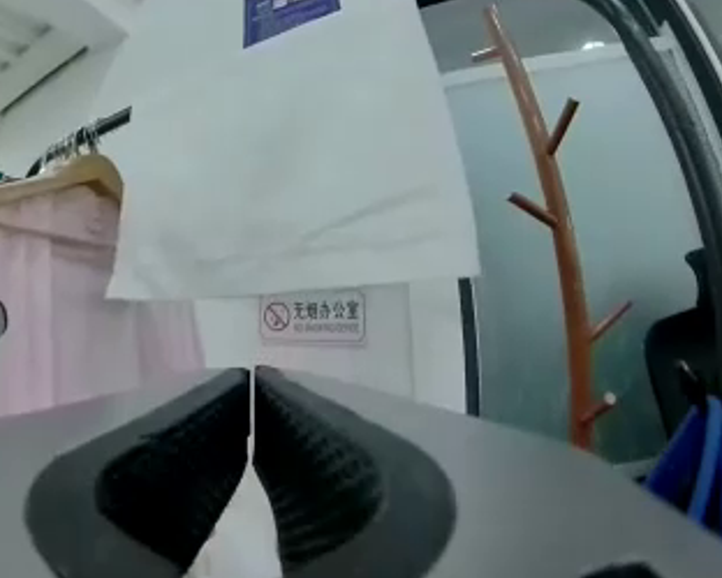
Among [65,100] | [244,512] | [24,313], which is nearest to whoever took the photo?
[24,313]

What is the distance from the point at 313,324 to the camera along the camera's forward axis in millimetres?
783

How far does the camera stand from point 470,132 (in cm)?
103.8

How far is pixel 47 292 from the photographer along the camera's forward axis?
1.139 ft

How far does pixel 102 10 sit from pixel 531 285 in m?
1.789

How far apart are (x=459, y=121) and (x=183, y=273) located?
1001 millimetres

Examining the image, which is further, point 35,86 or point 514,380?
point 35,86

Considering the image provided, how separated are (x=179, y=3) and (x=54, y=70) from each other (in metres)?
0.927

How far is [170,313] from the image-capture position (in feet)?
1.918

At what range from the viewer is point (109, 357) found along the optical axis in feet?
1.491

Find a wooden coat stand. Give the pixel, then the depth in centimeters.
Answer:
[565,246], 52.1 centimeters

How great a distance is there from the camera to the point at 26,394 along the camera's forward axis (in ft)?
1.030

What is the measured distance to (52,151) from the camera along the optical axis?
46.0 centimetres

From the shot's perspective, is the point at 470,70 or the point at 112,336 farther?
the point at 470,70

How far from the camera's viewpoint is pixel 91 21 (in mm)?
834

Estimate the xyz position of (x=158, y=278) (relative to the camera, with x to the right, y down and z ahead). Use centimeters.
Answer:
(-22.7, -0.3, 35.8)

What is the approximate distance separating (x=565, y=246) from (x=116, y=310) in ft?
2.282

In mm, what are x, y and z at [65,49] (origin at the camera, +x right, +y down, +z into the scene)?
(-1375, -1113, 1009)
